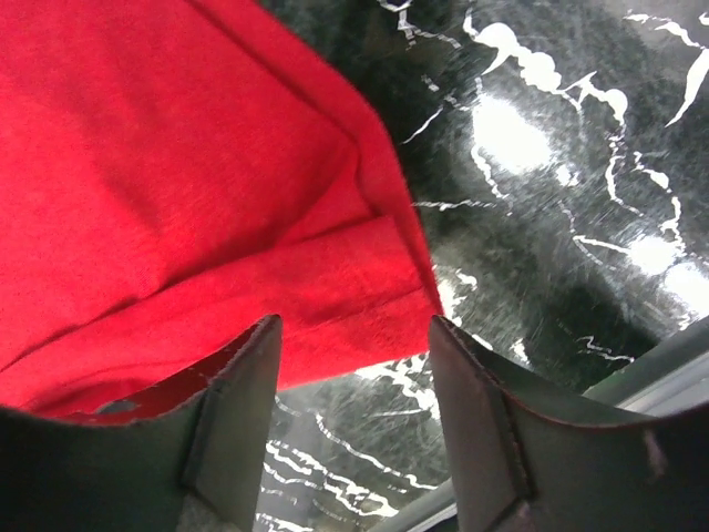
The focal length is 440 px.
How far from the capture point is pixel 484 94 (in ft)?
0.45

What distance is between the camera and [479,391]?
0.09m

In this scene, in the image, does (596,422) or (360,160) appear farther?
(360,160)

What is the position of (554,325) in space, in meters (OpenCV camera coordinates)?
(0.082, 0.023, 0.181)

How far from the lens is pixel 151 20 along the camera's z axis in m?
0.13

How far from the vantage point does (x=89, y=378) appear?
0.690ft

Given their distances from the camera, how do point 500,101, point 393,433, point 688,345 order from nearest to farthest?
point 500,101, point 688,345, point 393,433

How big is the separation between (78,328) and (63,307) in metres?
0.01

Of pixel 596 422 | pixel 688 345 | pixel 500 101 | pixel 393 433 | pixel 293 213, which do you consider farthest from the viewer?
pixel 393 433

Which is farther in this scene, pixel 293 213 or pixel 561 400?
pixel 293 213

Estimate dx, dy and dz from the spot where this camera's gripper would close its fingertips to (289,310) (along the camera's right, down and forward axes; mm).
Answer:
(-26, -3, 28)

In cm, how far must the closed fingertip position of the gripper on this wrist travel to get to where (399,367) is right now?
6.1

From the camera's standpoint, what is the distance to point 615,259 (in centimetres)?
16.3

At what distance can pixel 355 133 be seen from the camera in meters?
0.14

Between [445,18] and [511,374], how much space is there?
10.1cm

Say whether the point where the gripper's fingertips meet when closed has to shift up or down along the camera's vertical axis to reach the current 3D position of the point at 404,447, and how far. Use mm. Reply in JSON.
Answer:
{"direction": "down", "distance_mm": 75}

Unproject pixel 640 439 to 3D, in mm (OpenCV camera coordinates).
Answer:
(28, 17, 43)

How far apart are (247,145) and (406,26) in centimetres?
6.3

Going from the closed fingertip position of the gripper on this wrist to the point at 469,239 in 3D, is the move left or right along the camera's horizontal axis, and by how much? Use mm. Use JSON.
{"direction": "right", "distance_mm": 43}

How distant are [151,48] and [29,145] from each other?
2.52 inches

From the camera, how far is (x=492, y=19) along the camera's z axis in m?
0.12

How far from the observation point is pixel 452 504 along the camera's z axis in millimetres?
260

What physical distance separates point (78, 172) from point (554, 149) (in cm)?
17.0

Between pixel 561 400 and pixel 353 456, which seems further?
pixel 353 456

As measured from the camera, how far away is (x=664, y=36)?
4.85 inches

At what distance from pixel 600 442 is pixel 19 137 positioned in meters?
0.20

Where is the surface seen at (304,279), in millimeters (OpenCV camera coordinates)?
(-21, 4, 170)
